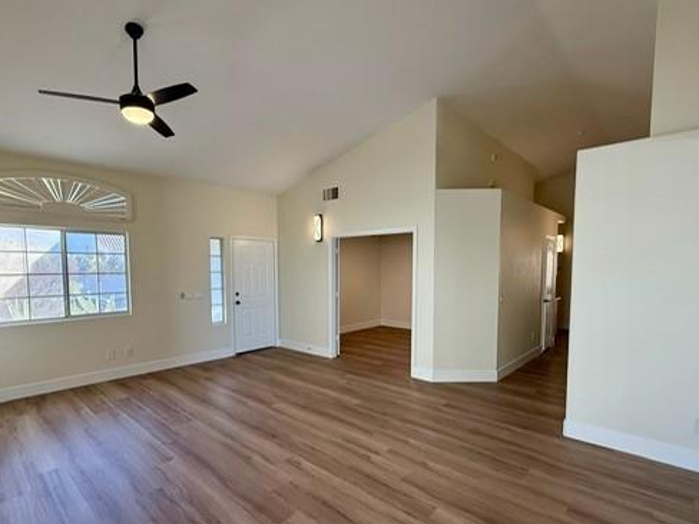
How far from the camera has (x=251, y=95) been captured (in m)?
4.18

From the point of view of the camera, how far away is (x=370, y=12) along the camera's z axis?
3.48 m

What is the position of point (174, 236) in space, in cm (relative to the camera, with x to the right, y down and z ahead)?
(-279, -37, 575)

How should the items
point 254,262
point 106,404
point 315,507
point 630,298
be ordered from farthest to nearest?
1. point 254,262
2. point 106,404
3. point 630,298
4. point 315,507

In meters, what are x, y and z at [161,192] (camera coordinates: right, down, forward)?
(-2.91, -1.04, 5.64)

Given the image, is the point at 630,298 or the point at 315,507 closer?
the point at 315,507

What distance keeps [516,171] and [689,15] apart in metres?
4.20

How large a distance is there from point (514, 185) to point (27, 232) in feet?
26.0

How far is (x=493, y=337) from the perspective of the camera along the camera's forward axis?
511cm

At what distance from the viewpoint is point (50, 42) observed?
9.58 ft

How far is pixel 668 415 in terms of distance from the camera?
3.13 meters

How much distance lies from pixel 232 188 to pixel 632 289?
5.69 metres

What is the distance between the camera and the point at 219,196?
251 inches

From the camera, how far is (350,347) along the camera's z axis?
7328 millimetres

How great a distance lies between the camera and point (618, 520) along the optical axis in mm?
2354

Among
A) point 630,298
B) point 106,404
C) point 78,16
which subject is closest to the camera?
point 78,16

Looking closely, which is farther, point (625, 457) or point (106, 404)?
point (106, 404)

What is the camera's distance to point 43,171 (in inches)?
178

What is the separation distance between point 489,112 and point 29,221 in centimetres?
631

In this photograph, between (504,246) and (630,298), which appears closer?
(630,298)

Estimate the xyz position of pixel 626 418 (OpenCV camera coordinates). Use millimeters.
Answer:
(2355, 1363, 3287)

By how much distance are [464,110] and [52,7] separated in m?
4.78

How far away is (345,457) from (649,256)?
9.87 feet
